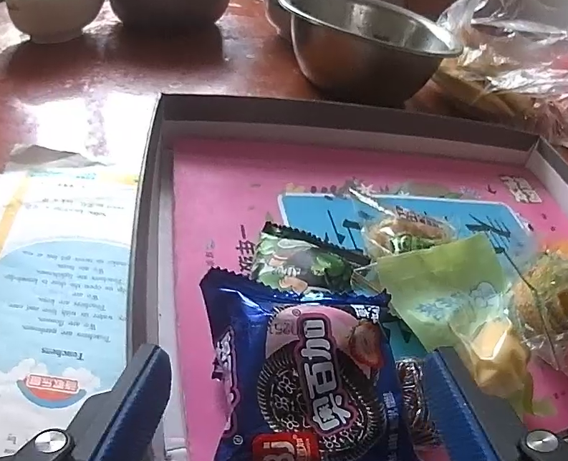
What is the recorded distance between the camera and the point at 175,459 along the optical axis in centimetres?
13.0

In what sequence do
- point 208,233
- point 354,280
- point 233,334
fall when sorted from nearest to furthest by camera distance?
point 233,334 < point 354,280 < point 208,233

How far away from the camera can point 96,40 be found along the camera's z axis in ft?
1.32

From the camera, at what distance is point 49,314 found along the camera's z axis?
17.1cm

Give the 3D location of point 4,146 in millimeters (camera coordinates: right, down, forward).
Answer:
(-188, -57, 251)

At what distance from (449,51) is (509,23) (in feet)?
0.43

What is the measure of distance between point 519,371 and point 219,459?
0.12 m

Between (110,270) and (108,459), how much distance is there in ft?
0.44

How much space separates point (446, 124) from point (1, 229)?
29.7 cm

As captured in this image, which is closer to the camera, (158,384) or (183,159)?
(158,384)

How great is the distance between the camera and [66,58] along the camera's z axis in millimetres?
361

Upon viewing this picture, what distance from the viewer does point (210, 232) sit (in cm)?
21.3

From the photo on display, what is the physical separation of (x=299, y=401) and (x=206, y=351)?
0.06 m

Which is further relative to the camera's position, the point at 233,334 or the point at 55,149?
the point at 55,149

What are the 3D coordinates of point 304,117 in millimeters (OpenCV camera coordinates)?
(13, -73, 277)

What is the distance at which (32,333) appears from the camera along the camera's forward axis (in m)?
0.16

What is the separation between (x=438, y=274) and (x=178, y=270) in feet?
0.37

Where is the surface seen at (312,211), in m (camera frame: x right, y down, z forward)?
(0.016, -0.010, 0.240)

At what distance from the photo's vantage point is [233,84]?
0.36 meters

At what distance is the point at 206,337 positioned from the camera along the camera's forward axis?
169mm

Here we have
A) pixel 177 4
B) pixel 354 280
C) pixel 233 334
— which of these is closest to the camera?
pixel 233 334

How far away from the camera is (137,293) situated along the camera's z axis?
5.92 inches
